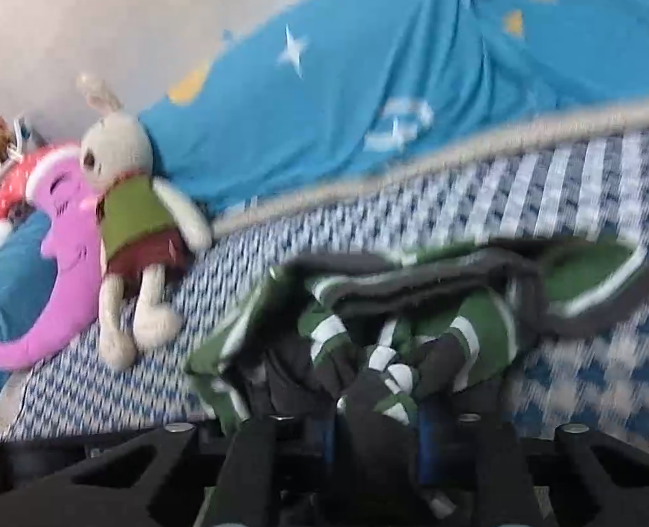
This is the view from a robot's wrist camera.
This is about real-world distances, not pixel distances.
(1) The point at (260, 124) is how far from the point at (117, 353)?
Solution: 10.8 inches
(2) I'd like the distance from the camera to the point at (507, 54).
Solution: 12.4 inches
(3) I need to know which of the point at (195, 55) and the point at (127, 291) is farther from the camera.
Solution: the point at (195, 55)
(4) What's the range from the camera to the point at (132, 227)?
Solution: 20.7 inches
(5) Find the depth of the point at (260, 124).
Solution: 19.4 inches
(6) Can you tell how far the point at (125, 324) is from the camera?
Solution: 19.1 inches
(7) I want to know how far the point at (117, 353) is from the camera.
Solution: 17.3 inches
(8) Say how far the point at (125, 324) is from the point at (507, 54).
Solution: 17.4 inches
